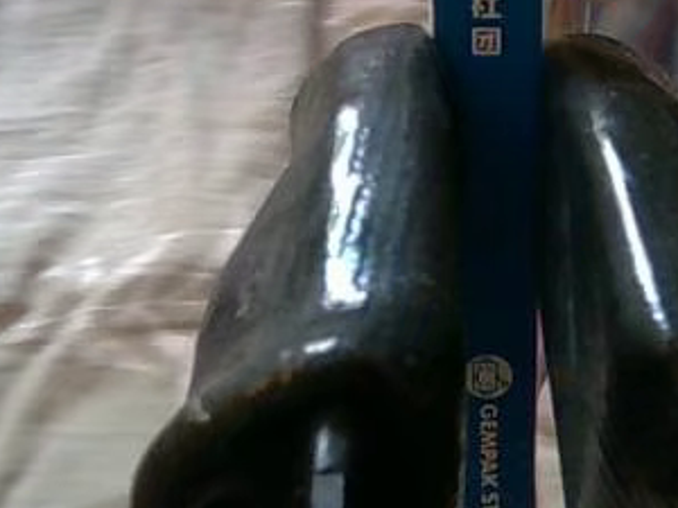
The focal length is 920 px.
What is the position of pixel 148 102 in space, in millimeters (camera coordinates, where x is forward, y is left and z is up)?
(549, 112, 90)

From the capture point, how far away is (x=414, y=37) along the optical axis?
0.078 m

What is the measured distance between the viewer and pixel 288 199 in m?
0.068

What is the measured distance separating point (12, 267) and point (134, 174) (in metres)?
0.077

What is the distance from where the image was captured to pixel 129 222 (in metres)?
0.499

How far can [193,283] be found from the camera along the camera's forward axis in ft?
1.544

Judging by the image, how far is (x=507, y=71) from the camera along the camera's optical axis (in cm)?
7.8

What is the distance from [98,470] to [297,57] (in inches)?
10.23

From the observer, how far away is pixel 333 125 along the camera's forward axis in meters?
0.070

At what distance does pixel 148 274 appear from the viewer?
1.568ft

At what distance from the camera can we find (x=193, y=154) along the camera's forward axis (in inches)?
20.47

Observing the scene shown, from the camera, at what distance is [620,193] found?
6.5 centimetres

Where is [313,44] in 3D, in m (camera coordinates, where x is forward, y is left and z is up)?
(0.559, 0.017, 0.130)

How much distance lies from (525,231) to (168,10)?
545 millimetres

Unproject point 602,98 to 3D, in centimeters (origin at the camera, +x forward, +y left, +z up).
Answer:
(7.2, -2.2, 1.3)

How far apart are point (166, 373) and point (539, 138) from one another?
1.272 feet

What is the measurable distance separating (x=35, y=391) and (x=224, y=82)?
0.205 meters

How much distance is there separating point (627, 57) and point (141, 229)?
43.7 cm
